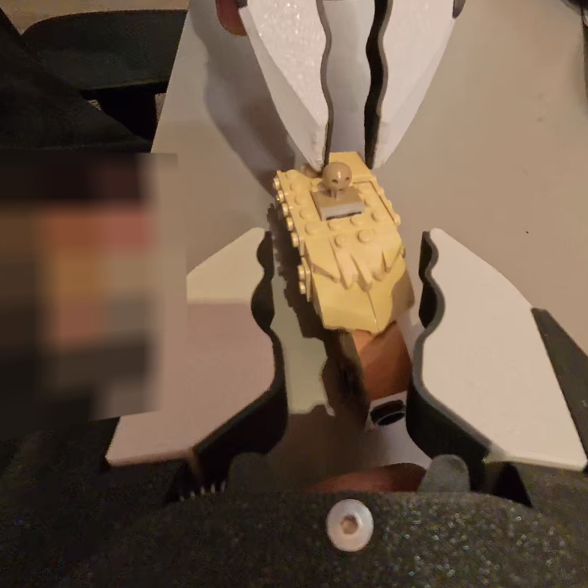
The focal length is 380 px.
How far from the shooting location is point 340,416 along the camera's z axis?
16.0 cm

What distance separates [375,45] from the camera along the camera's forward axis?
0.12 meters

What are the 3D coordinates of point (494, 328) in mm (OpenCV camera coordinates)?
(45, 8, 82)

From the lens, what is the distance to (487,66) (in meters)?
0.23

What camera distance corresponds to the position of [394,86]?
0.12m

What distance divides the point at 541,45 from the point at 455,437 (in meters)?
0.30

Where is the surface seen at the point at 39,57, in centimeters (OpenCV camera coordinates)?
(-21.3, -20.3, 34.5)

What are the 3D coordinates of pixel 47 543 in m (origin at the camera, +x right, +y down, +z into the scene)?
(-0.032, 0.032, 0.059)

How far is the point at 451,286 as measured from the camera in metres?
0.10

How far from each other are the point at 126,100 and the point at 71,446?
15.19 inches

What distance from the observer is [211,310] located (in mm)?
94

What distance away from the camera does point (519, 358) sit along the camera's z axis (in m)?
0.07

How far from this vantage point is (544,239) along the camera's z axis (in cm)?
18.5

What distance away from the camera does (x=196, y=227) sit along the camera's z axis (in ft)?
0.62

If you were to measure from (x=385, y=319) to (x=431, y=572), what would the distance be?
0.08 metres
